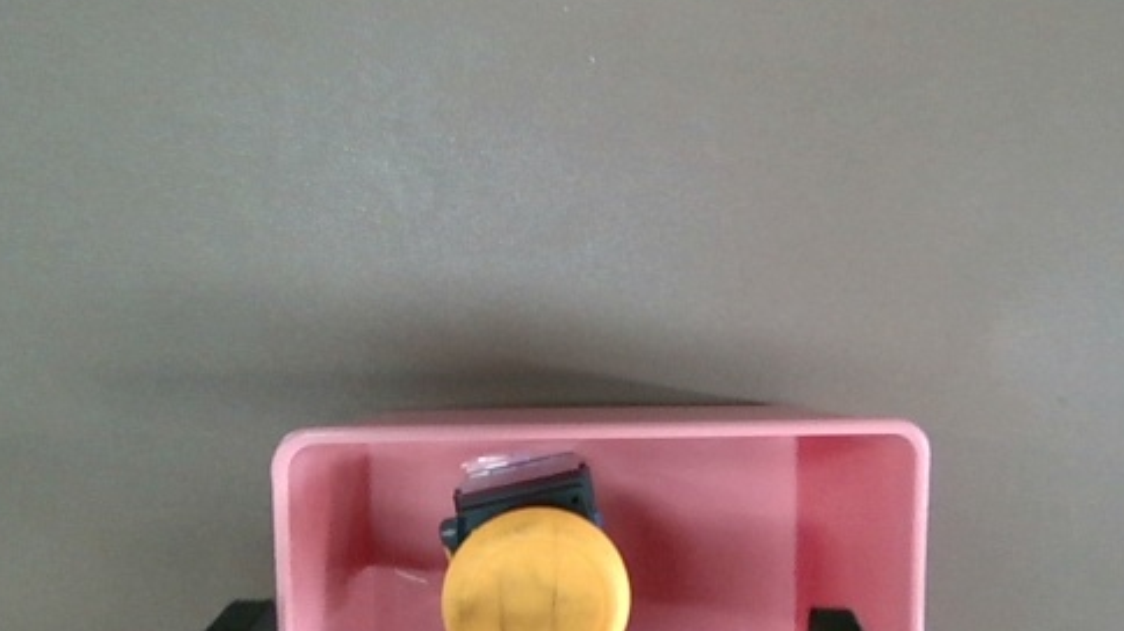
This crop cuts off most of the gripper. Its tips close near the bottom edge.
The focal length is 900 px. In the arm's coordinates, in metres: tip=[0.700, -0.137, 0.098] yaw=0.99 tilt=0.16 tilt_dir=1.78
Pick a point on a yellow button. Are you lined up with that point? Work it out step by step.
Yellow button: pixel (535, 583)
Where the gripper would land: (545, 594)
Gap right in the image ≈ -0.002 m
Gap up in the image ≈ 0.002 m
Image right, in the arm's axes = (cos(yaw), sin(yaw)) = (cos(0.99), sin(0.99)) = (0.549, 0.836)
Image up, in the arm's axes = (-sin(yaw), cos(yaw)) = (-0.836, 0.549)
Move = gap right * image right + gap up * image up = -0.002 * (0.549, 0.836) + 0.002 * (-0.836, 0.549) = (-0.003, -0.001) m
Target = tip + move = (0.700, -0.137) + (-0.003, -0.001) = (0.697, -0.138) m
Distance to move = sqrt((-0.003)^2 + (-0.001)^2) = 0.003 m
Lined up (within 0.02 m)? 0.003 < 0.02, so yes
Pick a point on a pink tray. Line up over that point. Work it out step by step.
Pink tray: pixel (751, 518)
Where the gripper would land: (545, 594)
Gap right in the image ≈ 0.065 m
Gap up in the image ≈ -0.006 m, after correcting for the viewing angle (in raw pixels, the point is above the landing spot)
Image right, in the arm's axes = (cos(yaw), sin(yaw)) = (cos(0.99), sin(0.99)) = (0.549, 0.836)
Image up, in the arm's axes = (-sin(yaw), cos(yaw)) = (-0.836, 0.549)
Move = gap right * image right + gap up * image up = 0.065 * (0.549, 0.836) + (-0.006) * (-0.836, 0.549) = (0.041, 0.051) m
Target = tip + move = (0.700, -0.137) + (0.041, 0.051) = (0.741, -0.086) m
Distance to move = sqrt(0.041^2 + 0.051^2) = 0.065 m
Already lined up (within 0.02 m)? 0.065 >= 0.02, so no
